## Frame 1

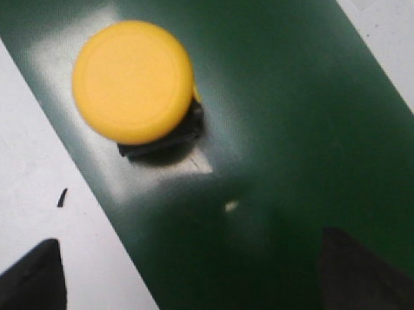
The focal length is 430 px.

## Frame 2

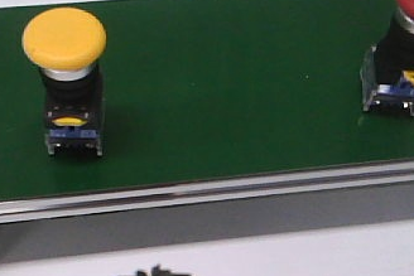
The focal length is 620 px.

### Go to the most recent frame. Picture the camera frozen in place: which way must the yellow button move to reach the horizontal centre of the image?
right

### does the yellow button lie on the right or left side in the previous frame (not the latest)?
left

